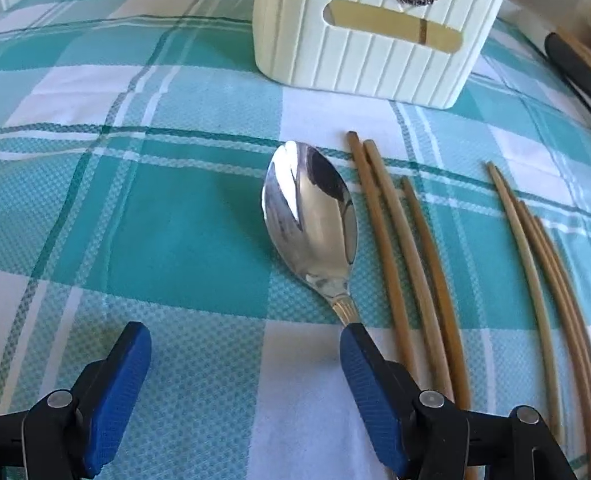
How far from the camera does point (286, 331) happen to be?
129 millimetres

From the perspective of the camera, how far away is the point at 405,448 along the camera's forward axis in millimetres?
66

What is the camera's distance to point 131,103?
18.2 cm

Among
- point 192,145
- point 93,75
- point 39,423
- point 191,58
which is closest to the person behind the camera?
point 39,423

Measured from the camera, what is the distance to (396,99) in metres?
0.231

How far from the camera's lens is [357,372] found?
104 mm

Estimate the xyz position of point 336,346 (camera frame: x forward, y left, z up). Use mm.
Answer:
(129, -16, -40)

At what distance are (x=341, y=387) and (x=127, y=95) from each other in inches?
7.79

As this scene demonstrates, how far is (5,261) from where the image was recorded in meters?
0.115

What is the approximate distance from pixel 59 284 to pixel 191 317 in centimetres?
5.7

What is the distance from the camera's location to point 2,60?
19.8 cm

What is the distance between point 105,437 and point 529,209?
9.94 inches

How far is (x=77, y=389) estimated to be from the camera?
71 mm

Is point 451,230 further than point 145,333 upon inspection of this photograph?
Yes

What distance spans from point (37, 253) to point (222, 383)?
0.096 m

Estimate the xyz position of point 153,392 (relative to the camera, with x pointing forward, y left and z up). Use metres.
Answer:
(0.106, 0.047, -0.053)

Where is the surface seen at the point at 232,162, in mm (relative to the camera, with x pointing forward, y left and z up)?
(170, 31, 38)

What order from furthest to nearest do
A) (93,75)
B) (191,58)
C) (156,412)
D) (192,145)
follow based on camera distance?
(191,58) → (93,75) → (192,145) → (156,412)

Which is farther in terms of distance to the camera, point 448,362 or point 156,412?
point 448,362

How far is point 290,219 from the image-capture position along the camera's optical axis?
0.449 feet

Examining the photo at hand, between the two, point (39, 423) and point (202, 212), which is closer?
point (39, 423)

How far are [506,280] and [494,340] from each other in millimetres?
38

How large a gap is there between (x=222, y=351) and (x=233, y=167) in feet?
0.294
